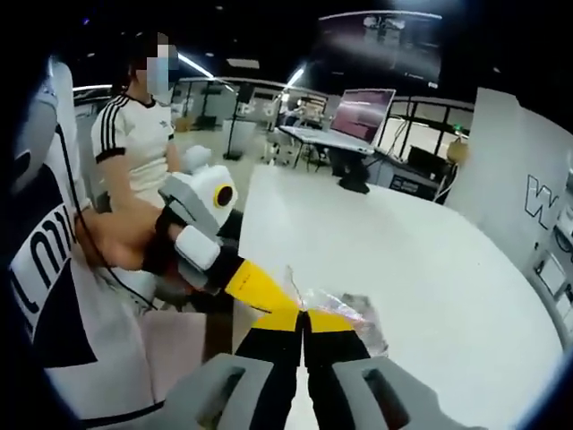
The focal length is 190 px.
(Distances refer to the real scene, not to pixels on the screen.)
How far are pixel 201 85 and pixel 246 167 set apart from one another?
11.676ft

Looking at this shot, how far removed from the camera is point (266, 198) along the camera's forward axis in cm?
38.1

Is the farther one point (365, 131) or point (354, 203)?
point (365, 131)

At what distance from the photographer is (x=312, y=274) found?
8.93 inches

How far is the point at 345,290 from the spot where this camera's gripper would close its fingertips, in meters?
0.100

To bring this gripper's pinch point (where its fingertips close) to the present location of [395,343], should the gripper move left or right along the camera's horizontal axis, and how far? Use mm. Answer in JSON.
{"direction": "right", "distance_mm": 92}

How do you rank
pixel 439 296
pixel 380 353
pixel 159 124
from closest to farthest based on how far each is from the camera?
pixel 380 353 → pixel 439 296 → pixel 159 124

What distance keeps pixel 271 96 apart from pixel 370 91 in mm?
4886

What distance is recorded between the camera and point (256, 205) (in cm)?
34.5

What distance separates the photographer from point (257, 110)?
14.491ft

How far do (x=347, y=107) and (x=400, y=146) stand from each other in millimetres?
3897

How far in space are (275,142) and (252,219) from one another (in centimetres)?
407.1

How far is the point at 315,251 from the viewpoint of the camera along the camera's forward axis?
0.880 feet

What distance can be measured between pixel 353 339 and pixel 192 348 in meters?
0.270

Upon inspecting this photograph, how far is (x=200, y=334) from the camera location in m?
0.238

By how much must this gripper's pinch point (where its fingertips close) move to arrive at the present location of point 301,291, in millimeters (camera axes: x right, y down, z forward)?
(-7, 19, 72)

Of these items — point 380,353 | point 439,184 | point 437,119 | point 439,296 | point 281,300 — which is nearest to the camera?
point 281,300

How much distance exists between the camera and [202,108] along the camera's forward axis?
4.114 metres

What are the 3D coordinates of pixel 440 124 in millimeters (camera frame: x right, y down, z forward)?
(2811, -1971, 2569)

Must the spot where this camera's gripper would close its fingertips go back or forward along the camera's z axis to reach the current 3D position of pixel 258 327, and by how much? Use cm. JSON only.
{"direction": "back", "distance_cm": 4.7}

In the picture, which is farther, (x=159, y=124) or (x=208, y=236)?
(x=159, y=124)

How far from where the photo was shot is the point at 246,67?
3687mm

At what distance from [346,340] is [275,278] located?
14.7 centimetres

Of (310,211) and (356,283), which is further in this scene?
(310,211)

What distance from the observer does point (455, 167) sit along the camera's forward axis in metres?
1.800

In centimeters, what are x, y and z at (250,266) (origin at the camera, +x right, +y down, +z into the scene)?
(-3.2, 2.9, 12.3)

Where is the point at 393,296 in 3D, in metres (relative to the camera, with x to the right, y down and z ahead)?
(0.126, 0.097, 0.215)
